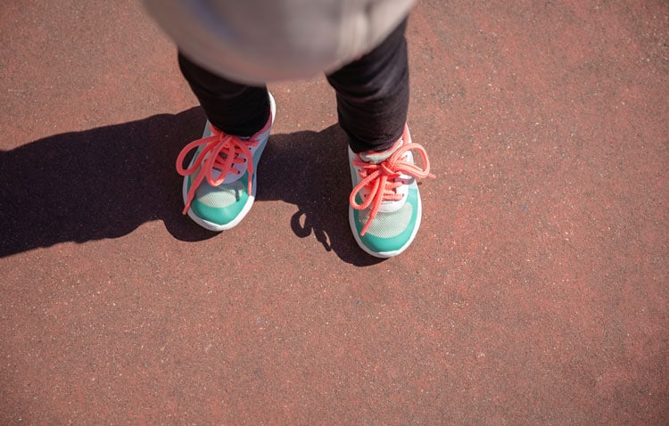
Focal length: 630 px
> Estimate the real-world distance between the pink shoelace at (x=386, y=179) and the white rubber sole at (x=252, y=190).
1. 144 millimeters
2. 285 millimeters
3. 203 millimeters
1
> Estimate the real-world distance between the sneaker at (x=221, y=175) and point (x=450, y=312).
1. 550 millimeters
2. 270 millimeters
3. 133 millimeters
4. 1118 millimeters
2
> Estimate the real-world distance between point (x=372, y=85) and point (x=244, y=334).
1. 172 millimeters
2. 309 millimeters
2
